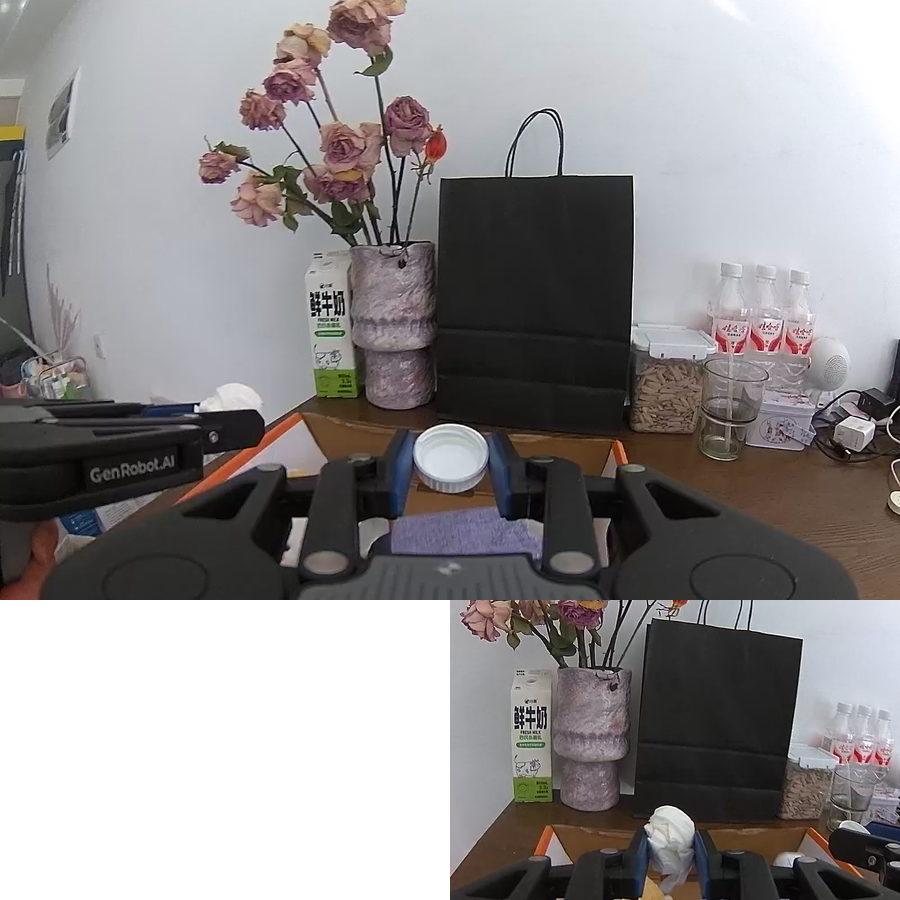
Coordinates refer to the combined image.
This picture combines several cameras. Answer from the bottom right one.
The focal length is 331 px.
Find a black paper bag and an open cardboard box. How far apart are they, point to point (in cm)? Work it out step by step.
Black paper bag: at (716, 724), depth ≈ 53.1 cm
Open cardboard box: at (592, 836), depth ≈ 36.3 cm
Offset in the image plane ≈ 21.5 cm
Depth offset = 53.1 - 36.3 = 16.8 cm
Straight-line distance = √(offset in the image plane² + depth offset²) = √(21.5² + 16.8²) = 27.3 cm
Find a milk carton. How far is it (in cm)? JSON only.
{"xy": [531, 742], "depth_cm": 52.8}
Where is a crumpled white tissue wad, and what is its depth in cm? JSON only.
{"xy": [672, 836], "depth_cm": 13.0}
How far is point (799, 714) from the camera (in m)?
0.643
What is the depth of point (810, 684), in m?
0.627
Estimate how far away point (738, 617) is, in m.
0.572
